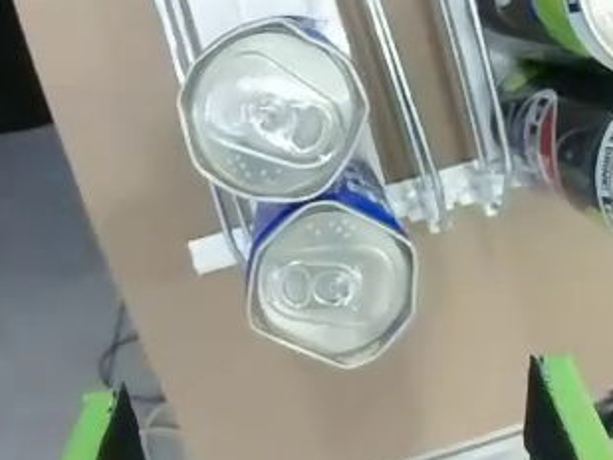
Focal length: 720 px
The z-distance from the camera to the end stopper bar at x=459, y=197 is 34 cm.
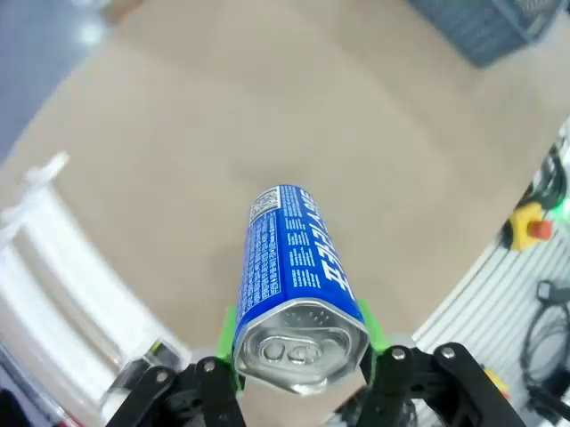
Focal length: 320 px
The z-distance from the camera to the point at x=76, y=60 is 114 cm.
